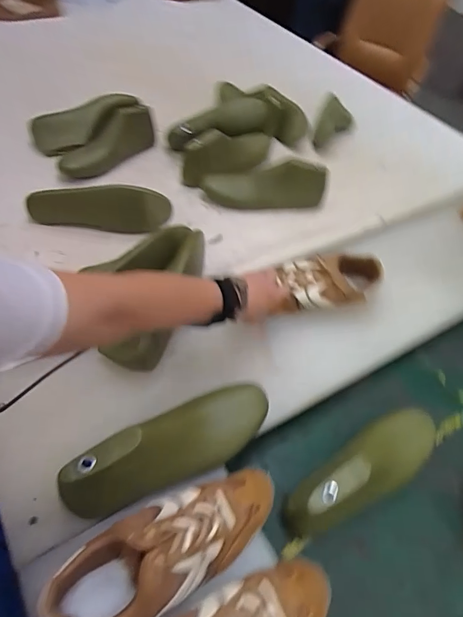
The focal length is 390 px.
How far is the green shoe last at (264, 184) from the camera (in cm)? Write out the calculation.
Opposite edges: (201, 186), (327, 183)
True span ~ 26.7 cm
Apparent span = sqrt((327 - 201)**2 + (186 - 183)**2) = 126 px
Depth = focal length * true span / apparent span = 390 * 26.7 / 126 = 82.6 cm
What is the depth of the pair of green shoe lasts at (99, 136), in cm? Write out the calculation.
Opposite edges: (37, 150), (150, 113)
True span ~ 26.7 cm
Apparent span = sqrt((150 - 37)**2 + (150 - 113)**2) = 119 px
Depth = focal length * true span / apparent span = 390 * 26.7 / 119 = 87.5 cm
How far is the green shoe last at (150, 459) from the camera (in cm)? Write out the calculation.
Opposite edges: (59, 496), (268, 403)
True span ~ 26.8 cm
Apparent span = sqrt((268 - 59)**2 + (496 - 403)**2) = 229 px
Depth = focal length * true span / apparent span = 390 * 26.8 / 229 = 45.6 cm
